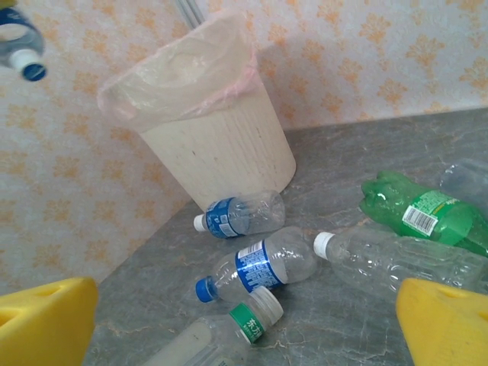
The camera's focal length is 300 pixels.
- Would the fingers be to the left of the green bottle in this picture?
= yes
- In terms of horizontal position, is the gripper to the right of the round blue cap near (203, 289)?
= yes
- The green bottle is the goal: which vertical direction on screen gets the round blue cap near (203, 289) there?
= up
